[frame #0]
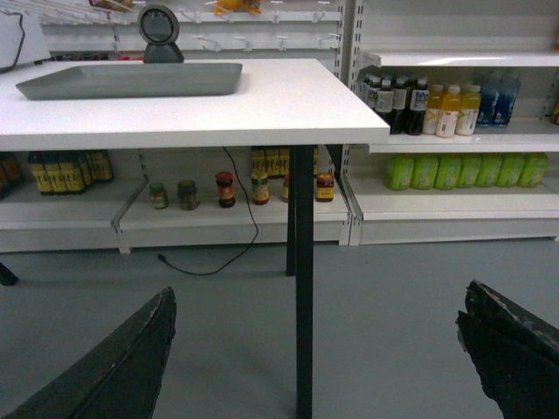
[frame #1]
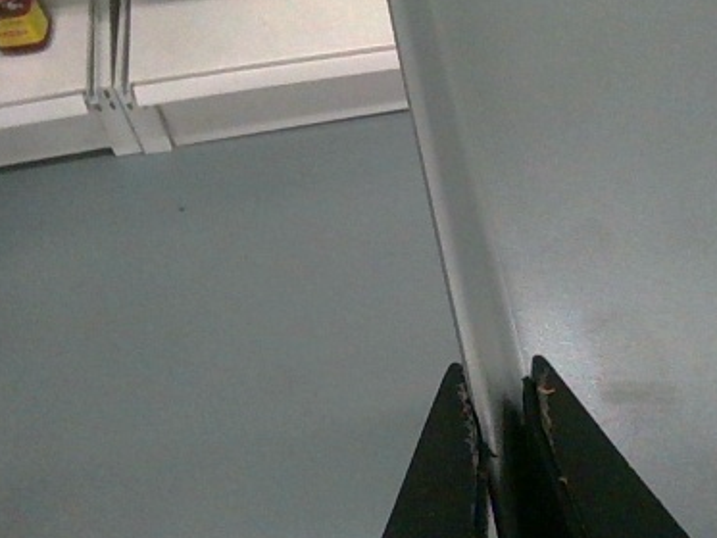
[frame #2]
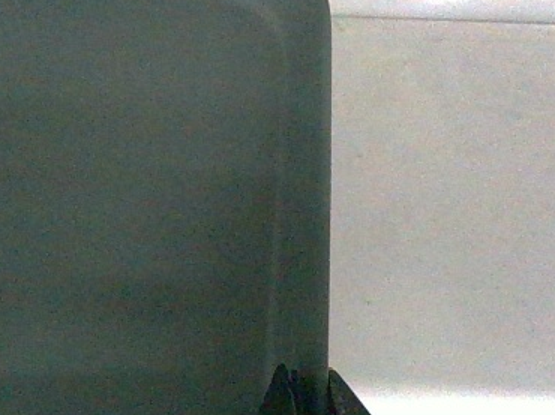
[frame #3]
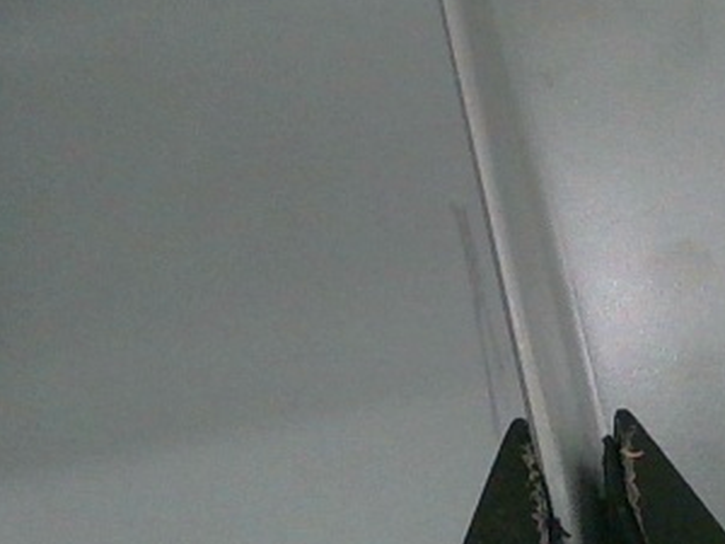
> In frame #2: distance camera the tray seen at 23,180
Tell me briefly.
I'd say 0.12 m.
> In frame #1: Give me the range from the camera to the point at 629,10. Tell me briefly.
About 0.12 m.
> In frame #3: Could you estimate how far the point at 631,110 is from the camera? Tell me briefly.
Maybe 0.12 m.
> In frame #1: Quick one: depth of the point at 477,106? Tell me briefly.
The camera is 0.12 m from the point at 477,106.
